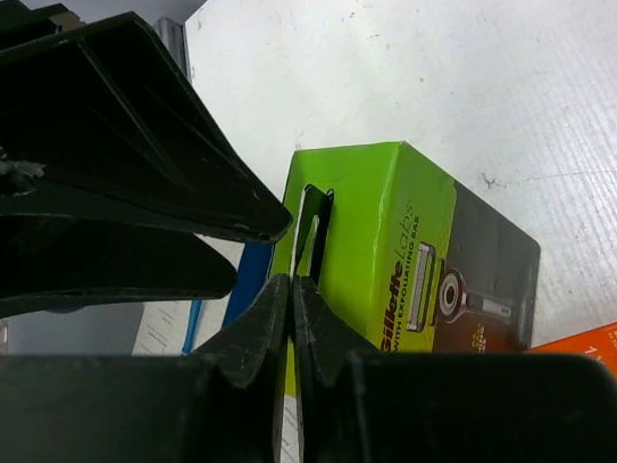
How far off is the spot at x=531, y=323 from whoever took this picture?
11.0 inches
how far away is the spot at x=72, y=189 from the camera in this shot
4.0 inches
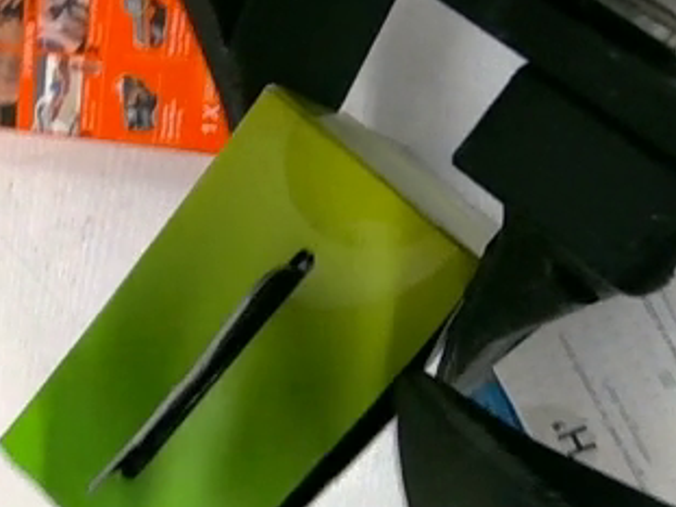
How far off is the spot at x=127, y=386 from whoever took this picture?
6.9 inches
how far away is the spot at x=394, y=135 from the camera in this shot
13.3 inches
